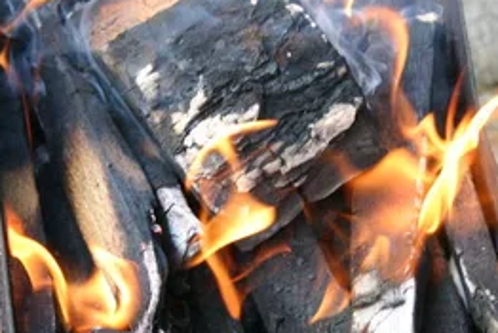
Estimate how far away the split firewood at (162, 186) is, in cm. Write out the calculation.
Edges: (110, 87), (185, 268)
Real size ≈ 28.2 cm
Size in pixels = √((185 - 110)² + (268 - 87)²) = 196 px
Focal length ≈ 1260 px
Distance = focal length · real size / size in pixels = 1260 · 28.2 / 196 = 181.3 cm
